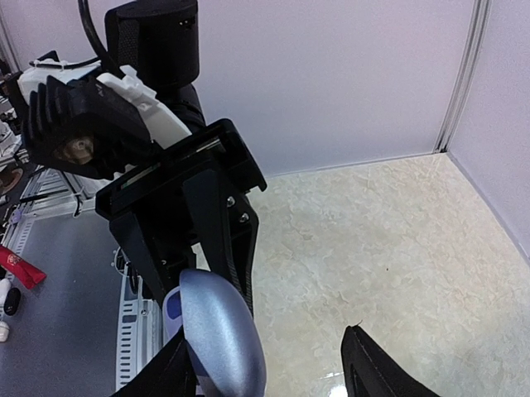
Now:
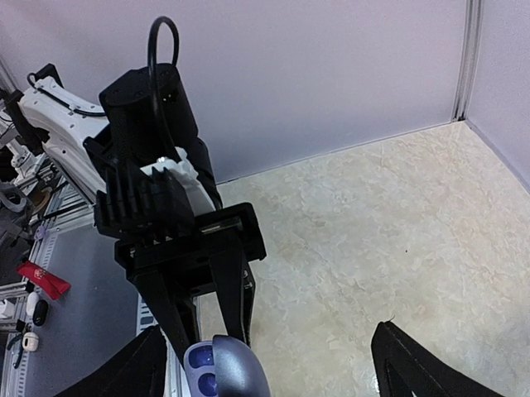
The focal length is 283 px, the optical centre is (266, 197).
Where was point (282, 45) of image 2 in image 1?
[291, 62]
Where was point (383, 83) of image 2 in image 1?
[378, 109]
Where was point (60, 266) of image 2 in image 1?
[36, 254]
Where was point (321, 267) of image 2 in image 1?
[308, 278]
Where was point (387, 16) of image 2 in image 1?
[392, 48]
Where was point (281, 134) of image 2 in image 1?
[275, 146]
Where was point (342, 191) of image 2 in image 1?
[329, 208]
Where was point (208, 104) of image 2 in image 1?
[210, 108]
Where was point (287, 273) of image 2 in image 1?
[275, 281]
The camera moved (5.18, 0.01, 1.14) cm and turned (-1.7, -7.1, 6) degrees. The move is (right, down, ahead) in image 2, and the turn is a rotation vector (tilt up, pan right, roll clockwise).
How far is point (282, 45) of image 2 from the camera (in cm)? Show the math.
In image 1: (291, 62)
Lens distortion: too large to triangulate
Estimated depth ≈ 48.3 cm
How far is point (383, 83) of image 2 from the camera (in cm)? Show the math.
In image 1: (378, 109)
Lens distortion: too large to triangulate
Estimated depth ≈ 56.8 cm
